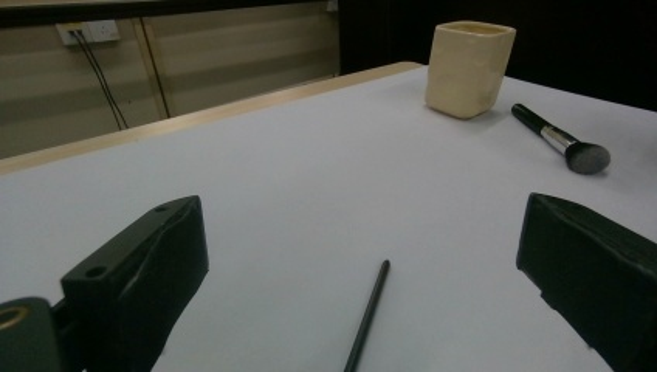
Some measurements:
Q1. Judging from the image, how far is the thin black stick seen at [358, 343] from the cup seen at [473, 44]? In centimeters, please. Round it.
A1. It's about 36 cm.

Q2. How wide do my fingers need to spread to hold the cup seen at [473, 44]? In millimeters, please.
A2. 95 mm or so.

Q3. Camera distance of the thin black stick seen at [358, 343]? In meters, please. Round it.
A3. Somewhere near 0.19 m.

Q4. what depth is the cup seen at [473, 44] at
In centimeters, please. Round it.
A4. Around 40 cm.

